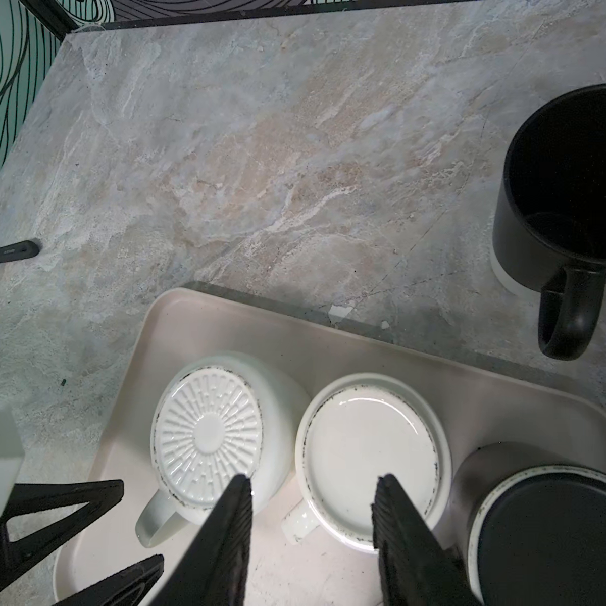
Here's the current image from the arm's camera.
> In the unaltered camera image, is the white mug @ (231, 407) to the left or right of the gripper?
Left
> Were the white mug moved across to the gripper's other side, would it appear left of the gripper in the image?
No
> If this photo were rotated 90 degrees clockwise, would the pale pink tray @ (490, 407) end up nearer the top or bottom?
Bottom
